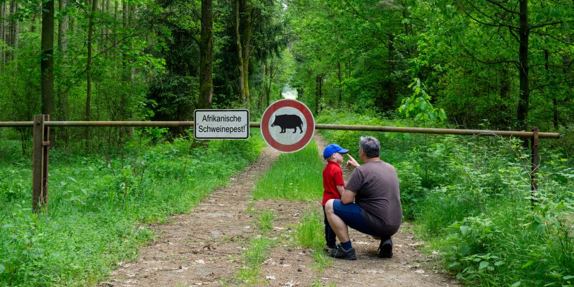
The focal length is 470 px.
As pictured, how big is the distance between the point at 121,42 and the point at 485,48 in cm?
1369

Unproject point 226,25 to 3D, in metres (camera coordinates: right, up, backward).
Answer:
(-3.49, 6.74, -26.86)

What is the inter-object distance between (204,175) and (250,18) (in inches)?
657

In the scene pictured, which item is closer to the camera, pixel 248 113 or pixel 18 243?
pixel 18 243

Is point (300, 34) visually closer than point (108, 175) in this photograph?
No

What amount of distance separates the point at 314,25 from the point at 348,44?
8.26 ft

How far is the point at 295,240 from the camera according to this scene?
21.4ft

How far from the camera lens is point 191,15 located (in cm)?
2128

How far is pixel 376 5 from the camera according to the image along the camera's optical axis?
25047mm

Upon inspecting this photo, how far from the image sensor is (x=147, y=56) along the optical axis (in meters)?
19.6

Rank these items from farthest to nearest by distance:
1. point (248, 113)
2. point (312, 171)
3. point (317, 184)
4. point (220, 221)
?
point (312, 171), point (317, 184), point (220, 221), point (248, 113)

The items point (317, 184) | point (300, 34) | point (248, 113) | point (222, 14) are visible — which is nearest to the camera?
point (248, 113)

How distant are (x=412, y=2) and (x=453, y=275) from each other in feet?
36.3

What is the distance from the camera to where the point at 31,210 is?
21.3ft

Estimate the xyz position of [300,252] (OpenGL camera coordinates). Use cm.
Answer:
(17, -142, -612)

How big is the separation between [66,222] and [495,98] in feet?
44.2

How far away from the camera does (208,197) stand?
10359 mm

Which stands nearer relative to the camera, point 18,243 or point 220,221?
point 18,243

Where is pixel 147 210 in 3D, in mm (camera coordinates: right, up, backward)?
(-2327, -1119, -7797)

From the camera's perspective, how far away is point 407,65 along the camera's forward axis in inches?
988

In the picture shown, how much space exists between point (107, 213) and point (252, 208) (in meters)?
2.81

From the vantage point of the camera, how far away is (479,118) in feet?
53.1

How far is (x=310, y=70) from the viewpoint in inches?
2108
